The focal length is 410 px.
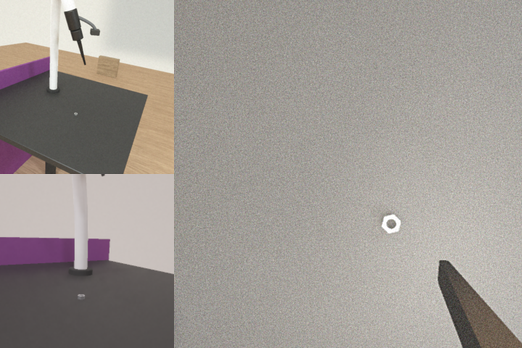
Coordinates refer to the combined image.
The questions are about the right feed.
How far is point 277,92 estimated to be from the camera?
430 millimetres

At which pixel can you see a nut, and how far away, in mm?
(393,229), 408 mm

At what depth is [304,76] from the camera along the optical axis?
427mm

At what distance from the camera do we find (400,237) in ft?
1.363

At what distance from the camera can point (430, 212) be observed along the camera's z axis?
412 millimetres

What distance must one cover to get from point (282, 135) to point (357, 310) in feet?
0.646

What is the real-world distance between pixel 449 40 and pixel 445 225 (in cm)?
18.4

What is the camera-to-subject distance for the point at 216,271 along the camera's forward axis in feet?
1.437

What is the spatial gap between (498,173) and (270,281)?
255 mm

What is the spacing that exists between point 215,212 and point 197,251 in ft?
0.153

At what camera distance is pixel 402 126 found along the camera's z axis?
0.415 metres

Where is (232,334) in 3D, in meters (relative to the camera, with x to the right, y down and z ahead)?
(-0.123, 0.171, 0.436)

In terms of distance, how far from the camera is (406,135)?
0.415m

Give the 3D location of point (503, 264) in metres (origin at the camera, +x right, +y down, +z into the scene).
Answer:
(0.150, 0.087, 0.404)

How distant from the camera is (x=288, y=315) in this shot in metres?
0.429
